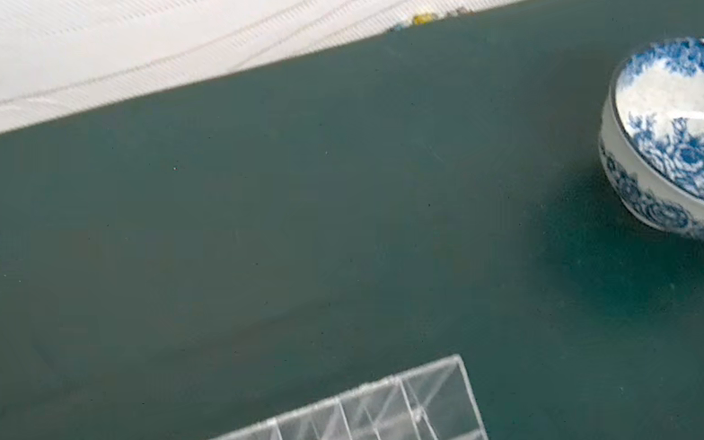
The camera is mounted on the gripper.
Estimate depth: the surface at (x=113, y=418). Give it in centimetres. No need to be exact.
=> Approximately 25 centimeters
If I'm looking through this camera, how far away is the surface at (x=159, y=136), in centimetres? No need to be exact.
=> Approximately 35 centimeters
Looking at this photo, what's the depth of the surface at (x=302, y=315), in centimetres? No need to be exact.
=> Approximately 30 centimeters
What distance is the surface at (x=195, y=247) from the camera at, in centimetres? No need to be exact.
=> Approximately 31 centimeters
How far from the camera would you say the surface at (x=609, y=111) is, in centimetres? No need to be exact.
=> Approximately 34 centimeters
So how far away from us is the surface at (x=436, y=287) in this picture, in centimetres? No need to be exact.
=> Approximately 32 centimeters
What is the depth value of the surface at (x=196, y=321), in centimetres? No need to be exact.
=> Approximately 29 centimeters
